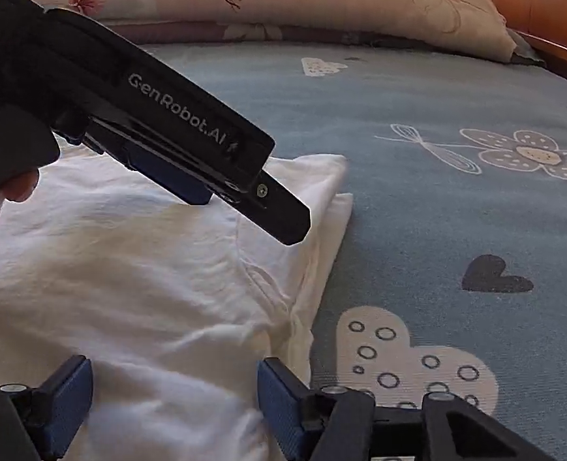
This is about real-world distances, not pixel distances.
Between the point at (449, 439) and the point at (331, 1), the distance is 38 inches.
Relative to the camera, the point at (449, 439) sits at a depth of 3 inches.
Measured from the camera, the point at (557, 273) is 10 inches away.
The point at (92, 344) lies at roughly 7 inches from the camera.
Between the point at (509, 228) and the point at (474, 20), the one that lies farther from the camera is the point at (474, 20).
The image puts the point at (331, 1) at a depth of 35 inches.
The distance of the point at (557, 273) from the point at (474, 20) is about 32 inches.
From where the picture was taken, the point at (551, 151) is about 17 inches away.
